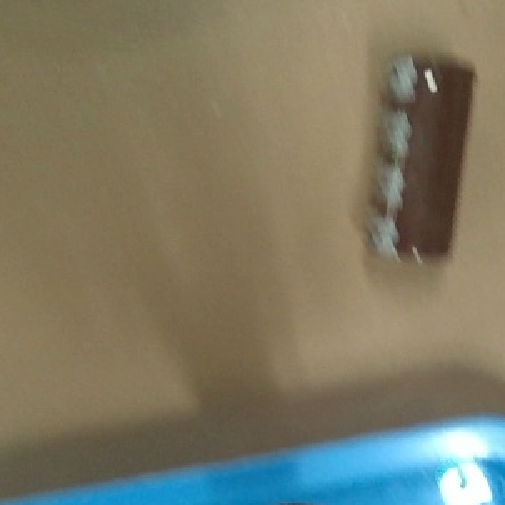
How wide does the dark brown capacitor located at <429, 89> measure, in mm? ~28 mm
